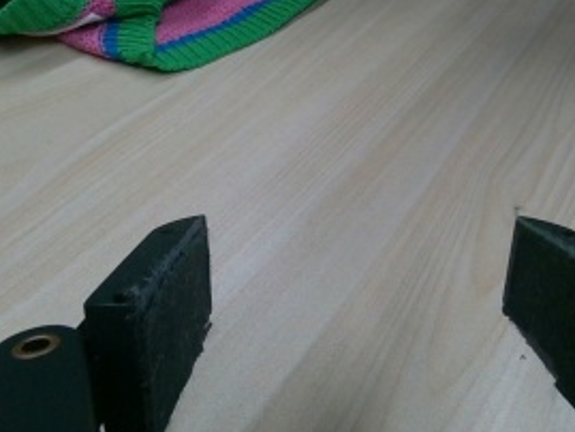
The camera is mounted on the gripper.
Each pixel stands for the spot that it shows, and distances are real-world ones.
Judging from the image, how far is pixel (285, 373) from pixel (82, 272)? around 75 mm
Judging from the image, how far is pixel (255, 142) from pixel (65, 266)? around 88 mm
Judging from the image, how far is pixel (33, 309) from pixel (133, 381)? around 97 mm
